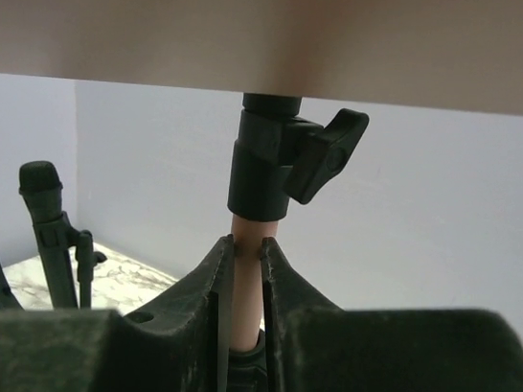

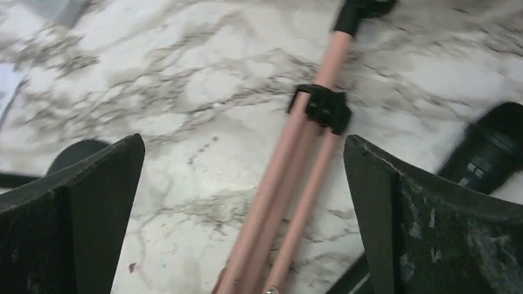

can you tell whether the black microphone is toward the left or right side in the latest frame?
right
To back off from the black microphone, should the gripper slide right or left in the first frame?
right
